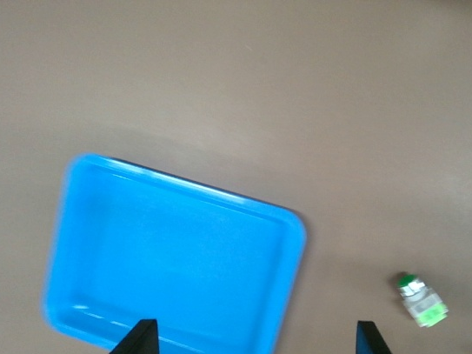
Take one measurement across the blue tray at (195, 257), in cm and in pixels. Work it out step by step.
Real span: about 33.1 cm
Edges: (56, 240), (285, 308)
Apparent span = sqrt((285 - 56)^2 + (308 - 240)^2) = 239 px
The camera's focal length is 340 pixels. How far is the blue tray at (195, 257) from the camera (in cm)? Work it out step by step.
Depth = focal length * real span / apparent span = 340 * 33.1 / 239 = 47.1 cm
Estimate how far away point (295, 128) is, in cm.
44.2
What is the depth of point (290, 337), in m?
0.474
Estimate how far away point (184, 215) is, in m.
0.470
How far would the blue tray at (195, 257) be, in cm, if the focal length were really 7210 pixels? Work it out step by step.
Depth = focal length * real span / apparent span = 7210 * 33.1 / 239 = 998.5 cm
